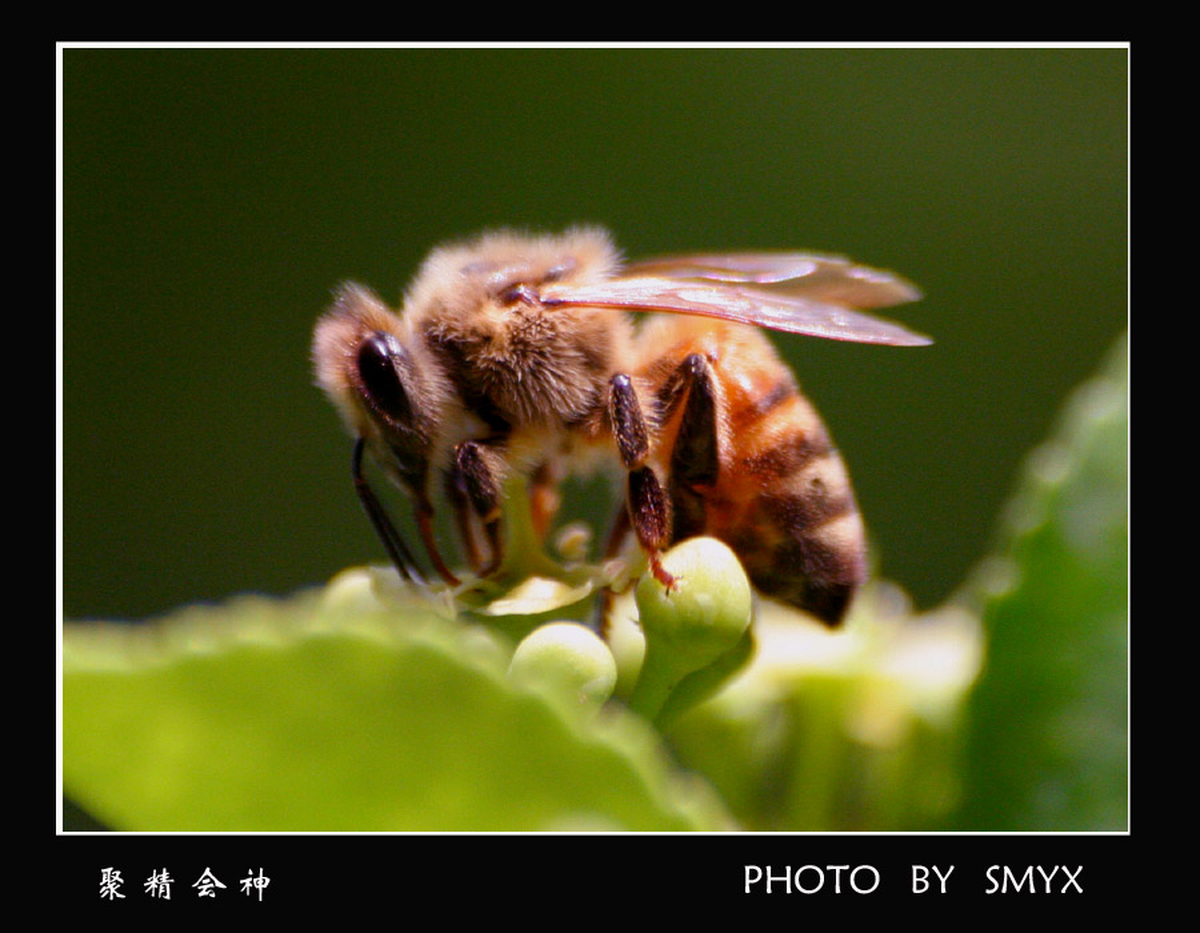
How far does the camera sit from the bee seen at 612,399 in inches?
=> 2.1 in
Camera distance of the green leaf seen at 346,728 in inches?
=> 1.6 in
